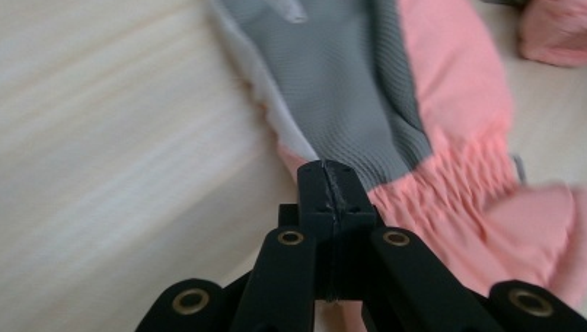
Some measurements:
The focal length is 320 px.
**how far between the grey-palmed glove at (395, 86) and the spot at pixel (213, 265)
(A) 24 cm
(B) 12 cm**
(B)

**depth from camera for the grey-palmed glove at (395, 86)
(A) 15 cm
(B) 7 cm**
(A)

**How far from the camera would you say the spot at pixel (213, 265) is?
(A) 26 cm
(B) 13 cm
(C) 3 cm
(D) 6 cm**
(B)

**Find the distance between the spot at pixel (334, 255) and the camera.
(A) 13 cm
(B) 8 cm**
(B)

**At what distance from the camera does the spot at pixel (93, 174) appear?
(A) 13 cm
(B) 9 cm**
(A)

